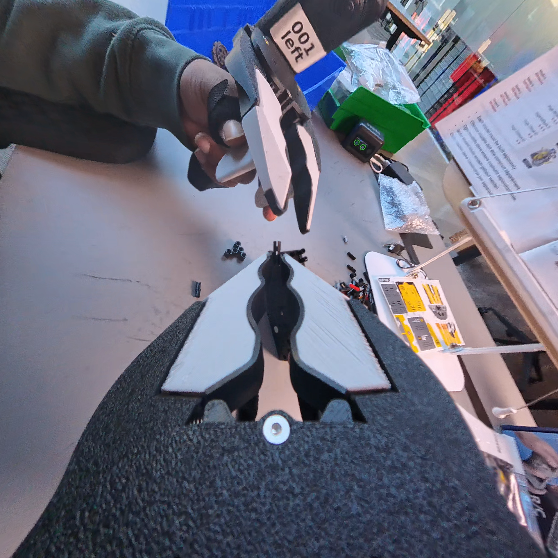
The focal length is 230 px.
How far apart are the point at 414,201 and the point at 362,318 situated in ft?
1.694

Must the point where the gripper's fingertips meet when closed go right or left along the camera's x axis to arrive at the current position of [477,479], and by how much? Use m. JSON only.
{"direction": "right", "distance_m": 0.040}

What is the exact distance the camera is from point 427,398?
62 millimetres

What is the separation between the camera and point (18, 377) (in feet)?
0.522

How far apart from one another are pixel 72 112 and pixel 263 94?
229mm

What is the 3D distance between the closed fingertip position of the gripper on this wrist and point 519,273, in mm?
253

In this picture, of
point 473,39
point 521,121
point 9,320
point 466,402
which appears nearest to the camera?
point 9,320

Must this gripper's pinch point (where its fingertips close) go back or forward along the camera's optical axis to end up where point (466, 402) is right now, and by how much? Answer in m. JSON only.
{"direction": "forward", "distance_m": 0.211}

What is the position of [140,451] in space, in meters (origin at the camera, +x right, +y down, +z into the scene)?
(-0.029, 0.036, 0.048)

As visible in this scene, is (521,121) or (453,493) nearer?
(453,493)

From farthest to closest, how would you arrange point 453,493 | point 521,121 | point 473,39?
point 473,39, point 521,121, point 453,493

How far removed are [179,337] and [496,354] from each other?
0.629 m

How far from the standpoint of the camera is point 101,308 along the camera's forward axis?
198mm

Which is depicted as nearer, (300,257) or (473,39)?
(300,257)

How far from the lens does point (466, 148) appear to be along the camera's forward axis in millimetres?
280

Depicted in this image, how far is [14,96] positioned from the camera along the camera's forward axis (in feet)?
0.725

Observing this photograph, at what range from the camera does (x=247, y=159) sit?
0.507 feet

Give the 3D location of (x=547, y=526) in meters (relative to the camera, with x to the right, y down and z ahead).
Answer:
(0.345, 0.318, 0.301)

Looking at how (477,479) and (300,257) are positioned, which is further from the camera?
(300,257)

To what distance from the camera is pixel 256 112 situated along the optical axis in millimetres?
138

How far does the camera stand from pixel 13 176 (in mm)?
209

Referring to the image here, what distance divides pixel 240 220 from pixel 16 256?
21.0 cm

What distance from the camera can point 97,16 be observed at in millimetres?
202

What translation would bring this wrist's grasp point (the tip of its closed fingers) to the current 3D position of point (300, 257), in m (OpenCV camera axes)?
(0.021, -0.007, 0.076)

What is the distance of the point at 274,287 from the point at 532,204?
0.926 ft

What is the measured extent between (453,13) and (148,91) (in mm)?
6497

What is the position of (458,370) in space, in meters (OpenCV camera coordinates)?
(0.295, 0.151, 0.385)
